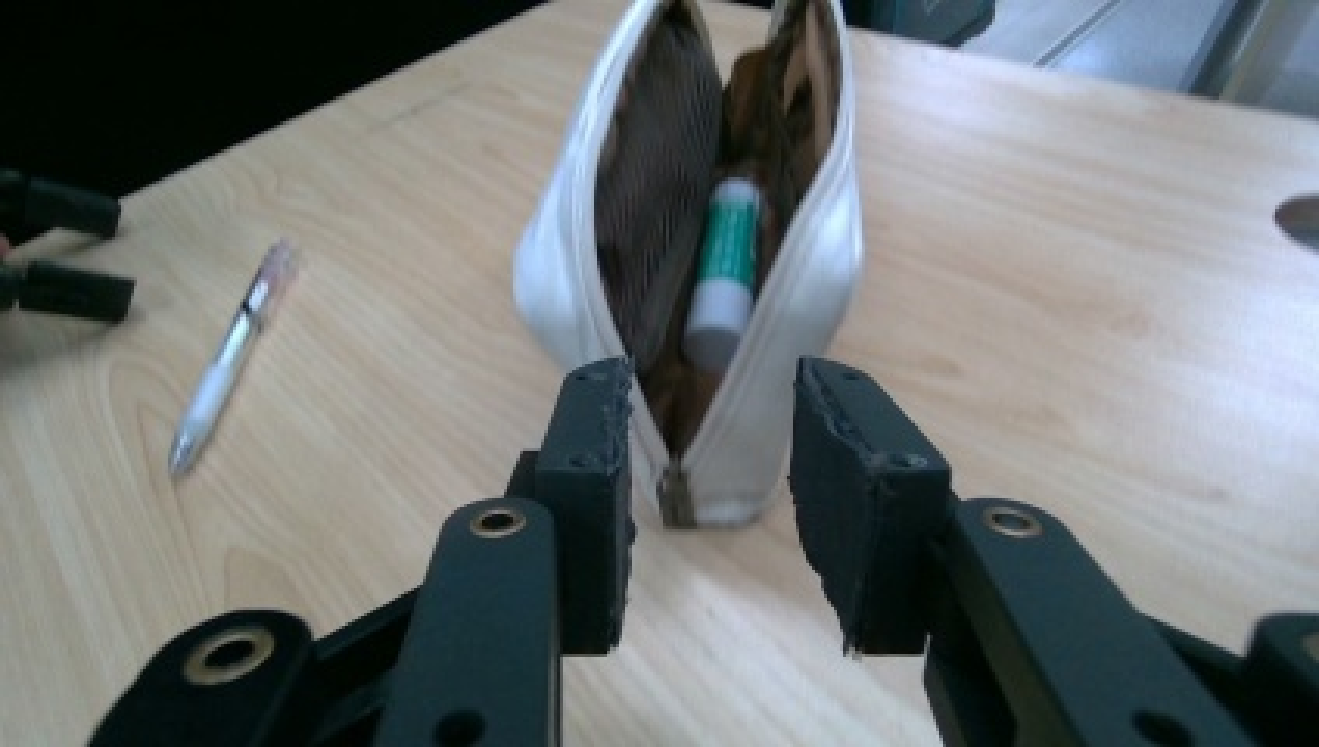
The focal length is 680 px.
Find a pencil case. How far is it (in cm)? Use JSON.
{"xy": [676, 132], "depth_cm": 25.7}
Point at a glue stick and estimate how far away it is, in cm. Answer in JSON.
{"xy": [726, 272], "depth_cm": 26.3}
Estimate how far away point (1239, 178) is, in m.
0.302
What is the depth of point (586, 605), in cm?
7.8
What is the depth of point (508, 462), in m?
0.246
